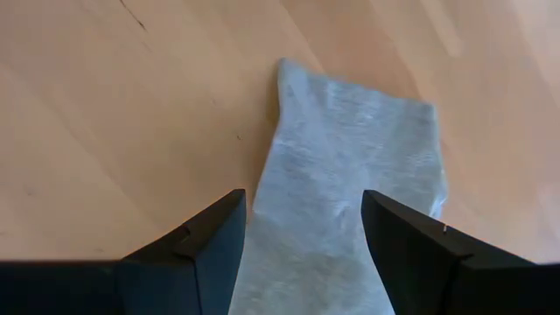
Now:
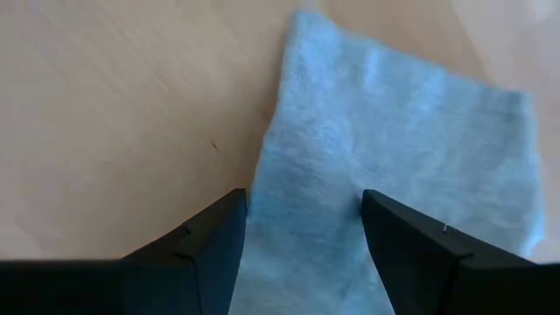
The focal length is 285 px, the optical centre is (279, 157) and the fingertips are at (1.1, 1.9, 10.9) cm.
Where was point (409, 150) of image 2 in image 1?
[359, 145]
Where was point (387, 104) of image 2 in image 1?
[343, 116]
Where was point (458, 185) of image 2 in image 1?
[390, 167]
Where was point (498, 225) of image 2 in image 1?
[417, 191]
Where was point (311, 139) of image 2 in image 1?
[302, 137]
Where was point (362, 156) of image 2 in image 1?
[334, 148]
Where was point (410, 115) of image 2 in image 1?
[358, 122]
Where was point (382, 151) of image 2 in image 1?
[344, 146]
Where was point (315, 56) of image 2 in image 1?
[296, 87]
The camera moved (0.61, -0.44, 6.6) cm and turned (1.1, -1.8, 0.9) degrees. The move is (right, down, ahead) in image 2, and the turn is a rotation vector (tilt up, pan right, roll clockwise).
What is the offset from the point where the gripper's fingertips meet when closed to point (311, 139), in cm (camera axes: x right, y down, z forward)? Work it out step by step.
Same point in image 1: (302, 137)
Lens distortion: small
With the camera's turn undone = (302, 137) rotated by (-1.1, 1.8, -0.9) degrees = (311, 142)
Shift in y = 142 - 139 = 3 px, too small to triangulate
Estimated depth ≈ 11.1 cm
Right of the camera = (x - centre x) * depth / focal length = (311 - 279) * 11.1 / 285 = 1.2 cm
Down from the camera = (y - centre y) * depth / focal length = (139 - 157) * 11.1 / 285 = -0.7 cm
Offset = (right, down, depth) - fingertips = (1.2, -0.7, 11.1) - (1.1, 1.9, 10.9) = (0.1, -2.6, 0.2) cm
Would closing now pinch that exact spot? no
